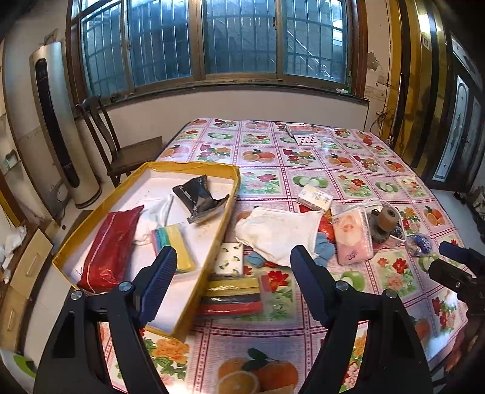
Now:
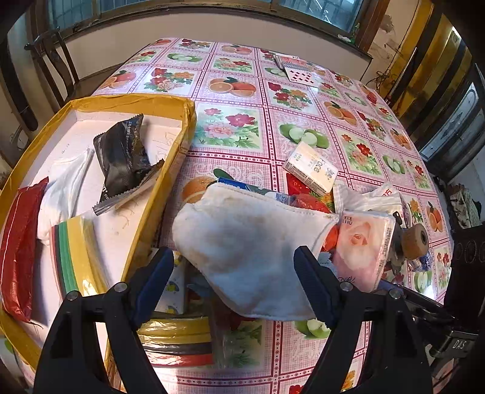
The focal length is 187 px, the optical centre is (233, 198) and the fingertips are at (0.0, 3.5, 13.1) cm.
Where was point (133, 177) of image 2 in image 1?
[212, 203]
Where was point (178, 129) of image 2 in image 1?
[230, 184]
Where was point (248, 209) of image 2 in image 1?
[276, 217]
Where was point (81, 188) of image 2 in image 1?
[169, 214]
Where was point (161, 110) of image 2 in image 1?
[217, 172]
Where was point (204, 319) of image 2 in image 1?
[255, 279]
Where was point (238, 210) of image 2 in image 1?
[270, 218]
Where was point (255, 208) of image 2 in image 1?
[279, 216]
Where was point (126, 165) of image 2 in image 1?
[208, 197]
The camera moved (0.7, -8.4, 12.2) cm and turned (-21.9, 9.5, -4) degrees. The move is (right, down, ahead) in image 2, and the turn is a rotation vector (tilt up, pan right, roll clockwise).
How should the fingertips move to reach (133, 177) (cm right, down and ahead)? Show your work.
In image 1: (212, 203)
Lens distortion: large, but it has little effect on this depth
With the camera's turn undone = (212, 203) rotated by (21.9, -9.5, 4) degrees = (179, 124)
Shift in y = 124 - 177 = -53 px
Pixels from centre = 124 - 198 = -74 px
Depth = (focal length × move down - pixels from centre × move ahead) / shift = (187 × (-8.4) - (-74) × 12.2) / (-53) = (-1570.8 - (-902.8)) / (-53) = -668 / (-53) = 12.6 cm
Right of the camera ≈ -7.5 cm
Down from the camera ≈ -1.6 cm
From the fingertips = (right, down, depth) - fingertips = (-7.5, -1.6, 12.6) - (0.0, 3.5, 13.1) = (-7.5, -5.1, -0.5) cm
Between the fingers? no
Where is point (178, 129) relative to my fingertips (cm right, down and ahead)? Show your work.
In image 1: (230, 184)
Lens distortion: too large to triangulate
Depth ≈ 21.8 cm
Right of the camera ≈ -6.8 cm
Down from the camera ≈ -8.8 cm
From the fingertips = (right, down, depth) - fingertips = (-6.8, -8.8, 21.8) - (0.0, 3.5, 13.1) = (-6.8, -12.3, 8.7) cm
Between the fingers? no
